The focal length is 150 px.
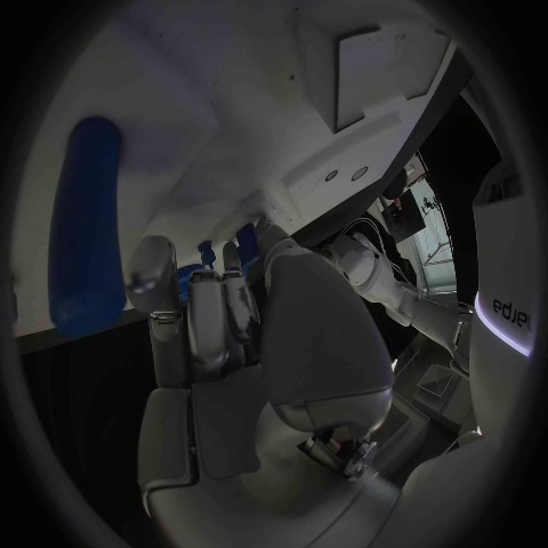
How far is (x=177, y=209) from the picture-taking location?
0.260 ft

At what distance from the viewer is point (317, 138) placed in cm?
8.1

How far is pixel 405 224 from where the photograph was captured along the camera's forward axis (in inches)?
45.99

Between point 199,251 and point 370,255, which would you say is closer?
point 199,251

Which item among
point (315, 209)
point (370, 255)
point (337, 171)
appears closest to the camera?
point (337, 171)

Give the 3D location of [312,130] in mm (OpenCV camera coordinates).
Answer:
(25, -66, 74)

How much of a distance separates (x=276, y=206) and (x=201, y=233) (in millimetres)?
71

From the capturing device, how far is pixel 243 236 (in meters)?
0.14

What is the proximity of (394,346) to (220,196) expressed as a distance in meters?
1.64

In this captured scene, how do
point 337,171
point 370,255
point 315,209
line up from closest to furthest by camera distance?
point 337,171 < point 315,209 < point 370,255

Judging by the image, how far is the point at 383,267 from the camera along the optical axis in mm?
337

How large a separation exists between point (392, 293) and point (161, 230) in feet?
1.76

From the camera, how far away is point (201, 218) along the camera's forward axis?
104mm

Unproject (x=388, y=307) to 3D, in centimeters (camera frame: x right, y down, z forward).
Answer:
(38.7, 9.0, 41.2)

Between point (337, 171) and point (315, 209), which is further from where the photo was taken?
point (315, 209)

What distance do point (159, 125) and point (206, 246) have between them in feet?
0.36

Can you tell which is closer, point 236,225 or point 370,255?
point 236,225

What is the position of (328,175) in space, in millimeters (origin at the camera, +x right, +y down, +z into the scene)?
(55, -74, 129)

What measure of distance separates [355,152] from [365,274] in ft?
0.92

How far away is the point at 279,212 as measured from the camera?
153 mm

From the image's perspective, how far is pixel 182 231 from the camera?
0.334 feet

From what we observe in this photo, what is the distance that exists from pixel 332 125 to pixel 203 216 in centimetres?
9.3

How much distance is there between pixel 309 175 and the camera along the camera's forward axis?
11.6 cm
